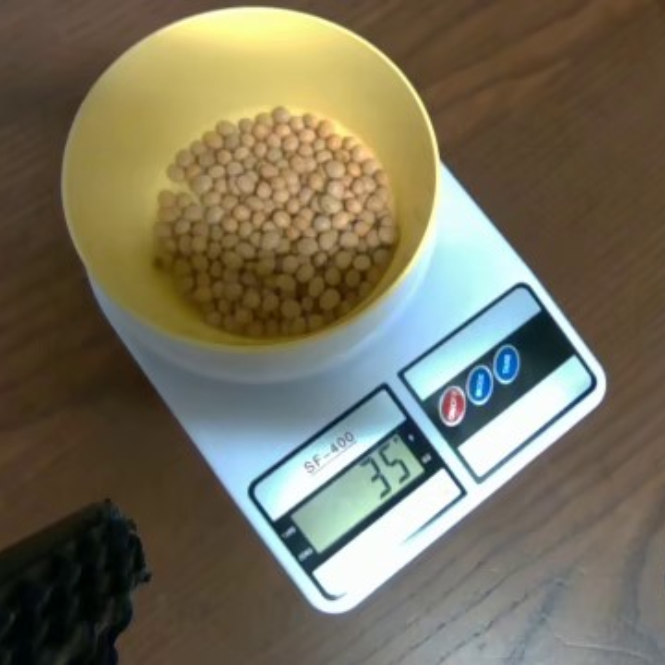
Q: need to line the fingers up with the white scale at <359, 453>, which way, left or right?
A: left
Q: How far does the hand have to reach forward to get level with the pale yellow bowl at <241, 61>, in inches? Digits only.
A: 6.6
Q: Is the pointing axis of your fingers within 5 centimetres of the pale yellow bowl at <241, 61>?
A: No
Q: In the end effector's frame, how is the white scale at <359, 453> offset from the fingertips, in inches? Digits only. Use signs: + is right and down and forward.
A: -0.8, 2.9, 4.7
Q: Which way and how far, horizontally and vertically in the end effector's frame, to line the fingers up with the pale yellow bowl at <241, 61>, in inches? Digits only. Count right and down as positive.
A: -2.4, -2.6
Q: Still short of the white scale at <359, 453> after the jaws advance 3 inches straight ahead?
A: Yes
